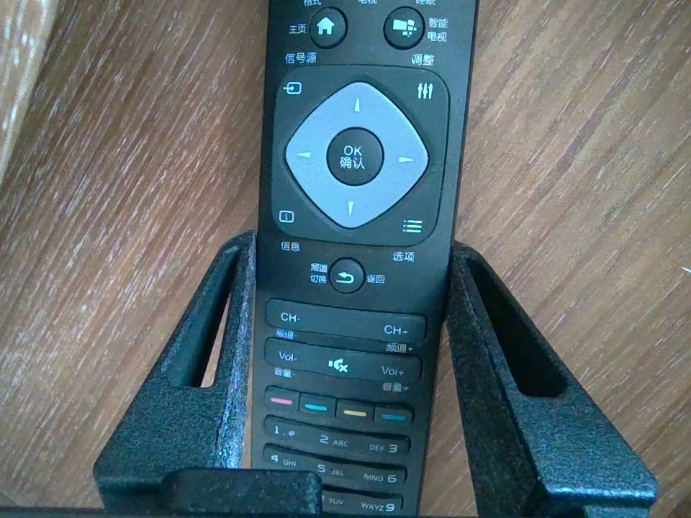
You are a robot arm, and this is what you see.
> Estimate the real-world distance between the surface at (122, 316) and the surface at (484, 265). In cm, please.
11.1 centimetres
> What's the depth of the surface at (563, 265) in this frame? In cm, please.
13.3 centimetres
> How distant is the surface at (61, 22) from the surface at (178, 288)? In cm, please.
8.5 centimetres
